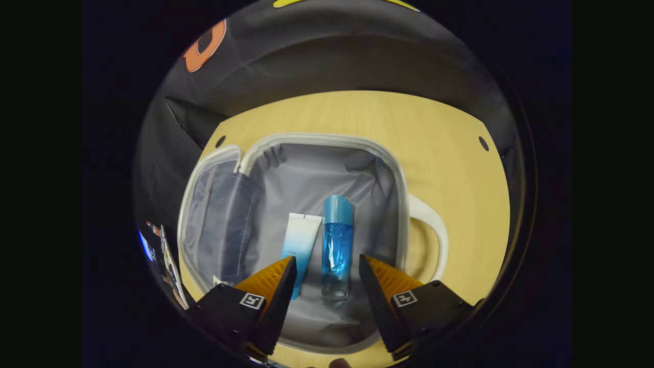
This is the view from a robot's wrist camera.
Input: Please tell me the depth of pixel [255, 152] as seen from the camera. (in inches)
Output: 8.6 in
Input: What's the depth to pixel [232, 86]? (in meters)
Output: 0.354 m
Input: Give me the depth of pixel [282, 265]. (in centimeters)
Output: 12.7 cm
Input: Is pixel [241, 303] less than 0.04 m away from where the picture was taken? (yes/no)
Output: No
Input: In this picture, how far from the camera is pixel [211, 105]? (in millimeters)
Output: 378 mm
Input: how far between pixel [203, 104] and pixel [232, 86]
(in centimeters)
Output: 11.9 cm
